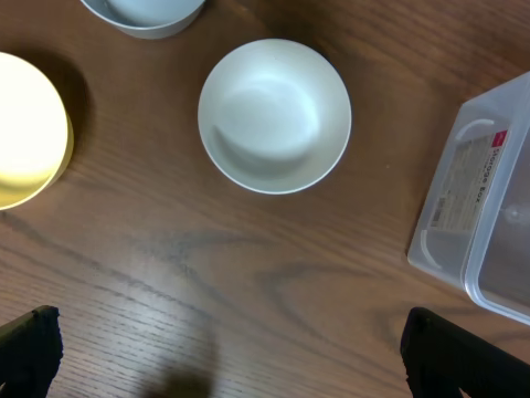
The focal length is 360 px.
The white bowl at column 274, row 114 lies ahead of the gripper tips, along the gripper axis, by 25.1cm.
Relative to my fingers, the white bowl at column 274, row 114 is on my right.
